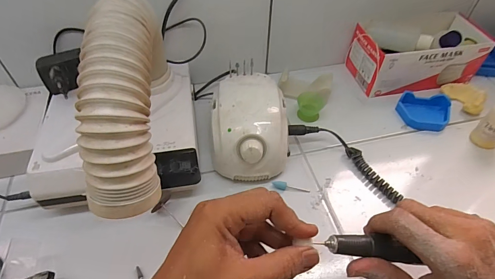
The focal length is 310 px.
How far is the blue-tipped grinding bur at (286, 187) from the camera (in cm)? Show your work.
Edge pixels: (271, 183), (310, 191)
True span: about 5.3 cm
Apparent span = sqrt((310 - 271)^2 + (191 - 183)^2) = 40 px
Depth = focal length * true span / apparent span = 310 * 5.3 / 40 = 41.1 cm
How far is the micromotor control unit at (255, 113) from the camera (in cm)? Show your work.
Edge pixels: (251, 59), (255, 181)
True span: about 17.0 cm
Apparent span = sqrt((255 - 251)^2 + (181 - 59)^2) = 122 px
Depth = focal length * true span / apparent span = 310 * 17.0 / 122 = 43.2 cm
